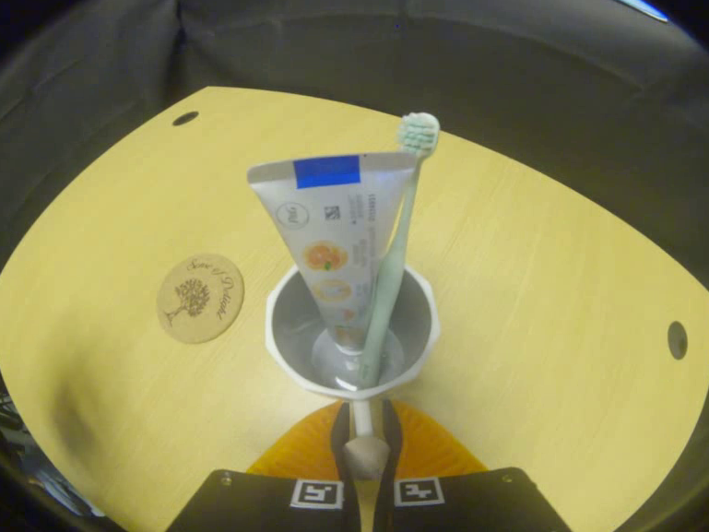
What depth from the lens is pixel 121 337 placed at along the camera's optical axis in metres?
0.22

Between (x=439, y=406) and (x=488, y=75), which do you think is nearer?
(x=439, y=406)

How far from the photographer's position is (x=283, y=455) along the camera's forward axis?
0.08m

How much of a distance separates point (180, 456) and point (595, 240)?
1.577 feet

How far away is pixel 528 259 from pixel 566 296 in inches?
2.17

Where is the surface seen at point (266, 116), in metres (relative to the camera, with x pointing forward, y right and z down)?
(0.390, -0.137, -0.263)

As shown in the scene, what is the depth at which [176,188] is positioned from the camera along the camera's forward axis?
315 millimetres

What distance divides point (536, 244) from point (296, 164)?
10.41 inches

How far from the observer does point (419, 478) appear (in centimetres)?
6.8

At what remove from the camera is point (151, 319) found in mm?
229

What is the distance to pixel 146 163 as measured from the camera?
355mm

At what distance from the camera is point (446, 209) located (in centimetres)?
27.8

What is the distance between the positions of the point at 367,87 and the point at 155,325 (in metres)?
0.46

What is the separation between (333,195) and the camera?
79 mm

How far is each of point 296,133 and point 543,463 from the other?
48.9 cm

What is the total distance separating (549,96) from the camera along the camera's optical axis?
233mm

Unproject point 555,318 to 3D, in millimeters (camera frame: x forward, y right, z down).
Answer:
(211, 175, 51)

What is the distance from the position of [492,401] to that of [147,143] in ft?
2.09

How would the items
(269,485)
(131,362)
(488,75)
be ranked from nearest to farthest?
1. (269,485)
2. (131,362)
3. (488,75)

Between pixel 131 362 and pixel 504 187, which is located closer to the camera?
pixel 131 362

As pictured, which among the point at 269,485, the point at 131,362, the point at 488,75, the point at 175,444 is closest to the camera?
the point at 269,485

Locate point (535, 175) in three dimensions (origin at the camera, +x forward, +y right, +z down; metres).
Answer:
(0.310, 0.228, -0.133)
